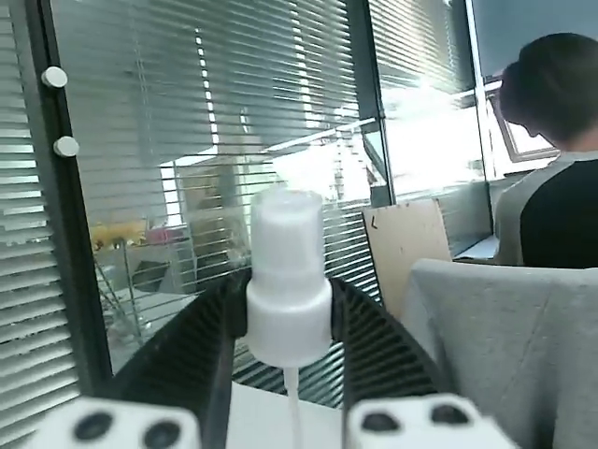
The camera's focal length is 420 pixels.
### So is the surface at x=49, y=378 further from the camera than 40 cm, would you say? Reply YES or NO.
YES

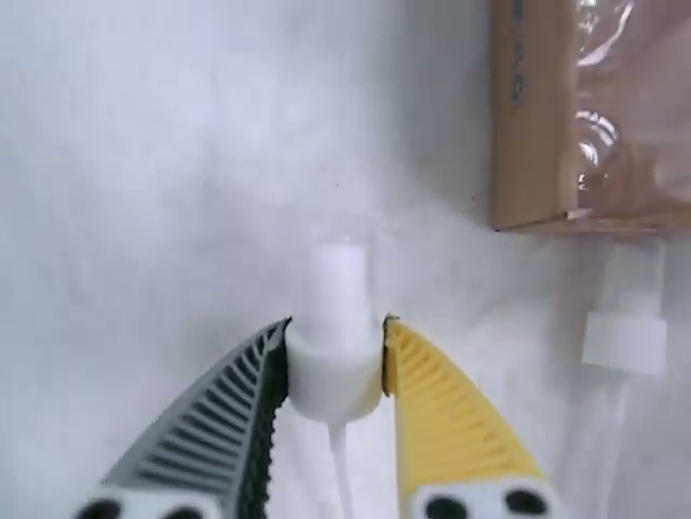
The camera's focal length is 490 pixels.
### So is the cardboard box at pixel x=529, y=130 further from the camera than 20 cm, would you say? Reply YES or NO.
NO

